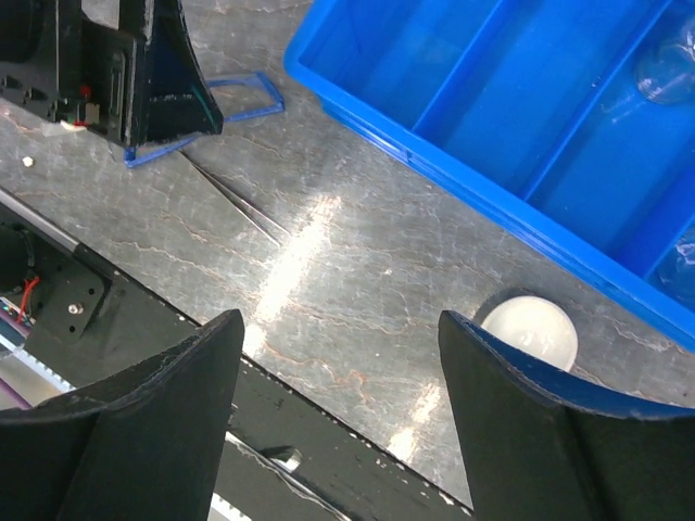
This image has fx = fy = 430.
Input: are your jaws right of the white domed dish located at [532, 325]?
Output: no
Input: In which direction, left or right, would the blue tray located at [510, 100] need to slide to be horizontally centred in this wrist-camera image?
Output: left
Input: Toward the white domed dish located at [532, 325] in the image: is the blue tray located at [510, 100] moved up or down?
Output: down
